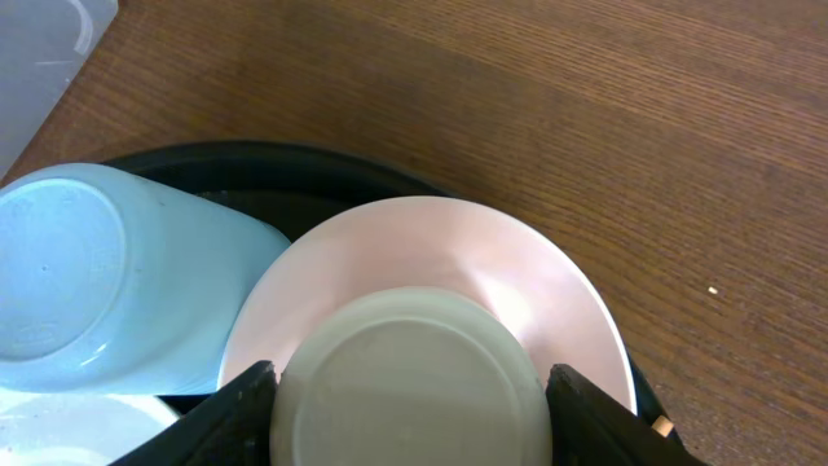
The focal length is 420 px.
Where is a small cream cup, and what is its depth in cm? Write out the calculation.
Location: (408, 381)
Edge pixels: (283, 376), (537, 376)
Size in the image = 537 - 283 = 254 px
Physical size: about 5.0 cm
Depth = focal length * physical size / size in the image = 420 * 5.0 / 254 = 8.3 cm
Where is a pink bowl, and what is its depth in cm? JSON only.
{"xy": [478, 259], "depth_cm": 12.7}
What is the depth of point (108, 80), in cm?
22.0
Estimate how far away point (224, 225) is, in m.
0.134
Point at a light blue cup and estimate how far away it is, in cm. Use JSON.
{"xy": [104, 271], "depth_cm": 9.8}
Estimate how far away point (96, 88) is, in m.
0.219
